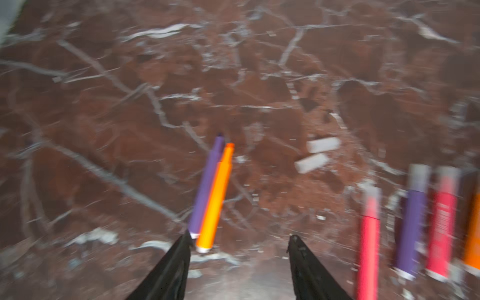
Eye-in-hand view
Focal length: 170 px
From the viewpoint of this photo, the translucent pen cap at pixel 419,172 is 22.7 cm away.
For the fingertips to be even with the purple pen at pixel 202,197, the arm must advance 9.5 cm.
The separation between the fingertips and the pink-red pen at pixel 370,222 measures 20.0 cm.
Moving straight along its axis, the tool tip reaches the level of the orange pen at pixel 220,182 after 10.6 cm.
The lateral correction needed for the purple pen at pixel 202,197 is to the left.
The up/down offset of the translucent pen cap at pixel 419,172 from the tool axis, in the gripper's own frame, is 4.0 cm down.
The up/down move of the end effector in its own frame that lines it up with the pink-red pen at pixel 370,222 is 8.0 cm down.
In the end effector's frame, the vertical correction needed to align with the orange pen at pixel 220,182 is 3.9 cm down.
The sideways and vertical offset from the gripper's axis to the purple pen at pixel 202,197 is 4.2 cm left and 5.1 cm down.
